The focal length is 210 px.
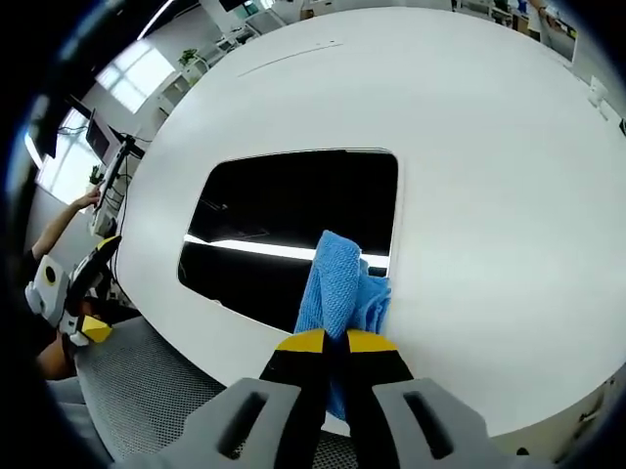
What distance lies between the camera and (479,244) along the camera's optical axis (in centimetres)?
11.5

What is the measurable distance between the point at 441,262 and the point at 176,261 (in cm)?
27.7

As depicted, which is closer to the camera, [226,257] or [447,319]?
[447,319]

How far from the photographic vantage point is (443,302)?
0.371 feet

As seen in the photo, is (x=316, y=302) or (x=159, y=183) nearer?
(x=316, y=302)

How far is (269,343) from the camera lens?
14.1 centimetres

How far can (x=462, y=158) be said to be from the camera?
0.139 meters

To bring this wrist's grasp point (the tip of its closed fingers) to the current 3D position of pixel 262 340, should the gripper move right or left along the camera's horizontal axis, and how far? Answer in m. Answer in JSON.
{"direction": "left", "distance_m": 0.060}

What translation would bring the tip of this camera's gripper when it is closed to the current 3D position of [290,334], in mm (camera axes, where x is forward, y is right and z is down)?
(11, -36, 16)

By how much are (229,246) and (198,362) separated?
0.131 m

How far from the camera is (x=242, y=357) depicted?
14.4 cm

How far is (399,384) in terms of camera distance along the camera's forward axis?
0.179 feet

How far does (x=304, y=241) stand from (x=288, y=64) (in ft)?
1.305

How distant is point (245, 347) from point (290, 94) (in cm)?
32.3

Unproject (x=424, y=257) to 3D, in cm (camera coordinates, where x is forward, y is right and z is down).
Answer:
(12.6, 6.7, 1.3)

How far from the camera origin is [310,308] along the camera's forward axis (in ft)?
0.363

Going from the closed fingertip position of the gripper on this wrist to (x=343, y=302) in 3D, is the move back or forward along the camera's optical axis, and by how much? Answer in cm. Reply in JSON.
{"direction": "back", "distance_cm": 3.1}

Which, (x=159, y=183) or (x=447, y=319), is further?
(x=159, y=183)

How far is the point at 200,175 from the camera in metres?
0.250

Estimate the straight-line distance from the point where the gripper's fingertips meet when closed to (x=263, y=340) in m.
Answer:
0.066

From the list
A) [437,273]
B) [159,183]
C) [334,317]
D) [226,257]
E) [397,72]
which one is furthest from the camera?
[159,183]

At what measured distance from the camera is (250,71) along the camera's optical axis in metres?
0.369

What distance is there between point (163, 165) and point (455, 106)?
1.757 ft

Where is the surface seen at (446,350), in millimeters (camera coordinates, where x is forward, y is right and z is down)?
(102, 80, 73)

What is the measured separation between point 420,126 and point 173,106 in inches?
185.39

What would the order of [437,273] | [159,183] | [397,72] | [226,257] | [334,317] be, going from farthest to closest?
[159,183] → [397,72] → [226,257] → [437,273] → [334,317]

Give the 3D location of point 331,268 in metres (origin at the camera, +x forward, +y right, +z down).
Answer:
(0.103, 0.004, 0.015)
